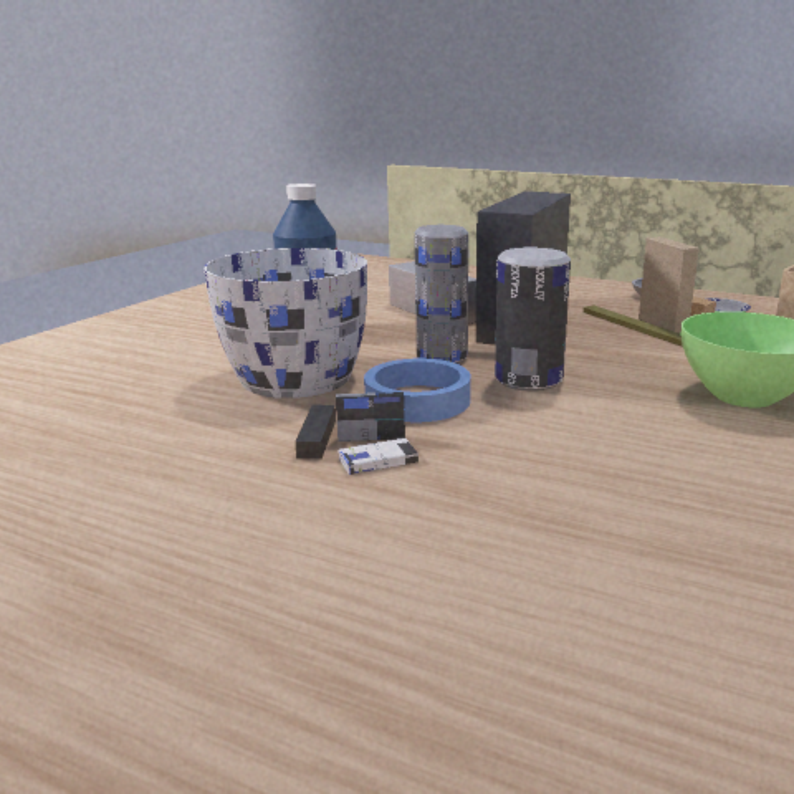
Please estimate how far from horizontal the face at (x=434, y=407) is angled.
90 degrees
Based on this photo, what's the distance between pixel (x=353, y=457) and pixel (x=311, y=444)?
3.6 centimetres
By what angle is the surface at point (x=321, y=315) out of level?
86 degrees
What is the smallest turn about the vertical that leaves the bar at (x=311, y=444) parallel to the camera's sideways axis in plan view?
86 degrees
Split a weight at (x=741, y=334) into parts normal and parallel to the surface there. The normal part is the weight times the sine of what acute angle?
21 degrees
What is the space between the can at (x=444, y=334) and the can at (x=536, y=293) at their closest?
4.5 centimetres
